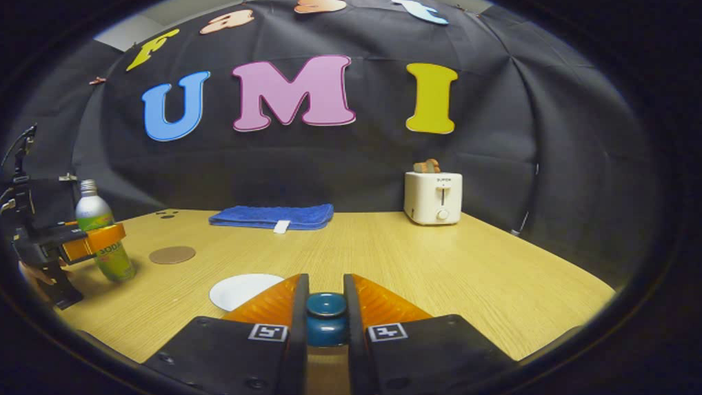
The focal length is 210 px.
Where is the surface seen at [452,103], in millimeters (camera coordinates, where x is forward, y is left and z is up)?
(529, -335, 338)

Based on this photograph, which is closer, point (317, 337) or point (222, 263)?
point (317, 337)

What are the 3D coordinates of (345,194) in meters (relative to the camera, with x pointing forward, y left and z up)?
(0.641, 0.018, 0.012)

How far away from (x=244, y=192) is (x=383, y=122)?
1.615ft

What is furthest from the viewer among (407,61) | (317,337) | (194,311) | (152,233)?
(407,61)

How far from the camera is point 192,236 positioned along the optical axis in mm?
372

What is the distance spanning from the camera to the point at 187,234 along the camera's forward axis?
0.373 meters

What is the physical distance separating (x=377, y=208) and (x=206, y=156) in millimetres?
592

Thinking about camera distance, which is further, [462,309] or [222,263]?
[222,263]

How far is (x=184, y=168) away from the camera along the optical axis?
1.778 feet

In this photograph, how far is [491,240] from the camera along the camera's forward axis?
1.239 ft

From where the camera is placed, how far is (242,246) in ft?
1.171

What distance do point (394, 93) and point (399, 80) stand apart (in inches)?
2.13

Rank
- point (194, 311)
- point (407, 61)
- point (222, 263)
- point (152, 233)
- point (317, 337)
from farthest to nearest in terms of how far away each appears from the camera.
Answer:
point (407, 61) > point (152, 233) > point (222, 263) > point (194, 311) > point (317, 337)

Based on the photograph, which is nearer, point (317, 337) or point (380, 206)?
point (317, 337)

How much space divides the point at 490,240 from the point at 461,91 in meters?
0.516

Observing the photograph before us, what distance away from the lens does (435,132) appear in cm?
57.2

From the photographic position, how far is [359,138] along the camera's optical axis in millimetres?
576

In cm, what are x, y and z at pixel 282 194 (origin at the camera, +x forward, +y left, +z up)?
(62.4, 21.1, 1.1)

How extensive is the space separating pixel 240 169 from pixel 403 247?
526mm

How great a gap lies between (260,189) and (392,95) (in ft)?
1.706

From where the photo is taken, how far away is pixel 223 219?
487 millimetres

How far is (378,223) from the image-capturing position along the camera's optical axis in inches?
21.29
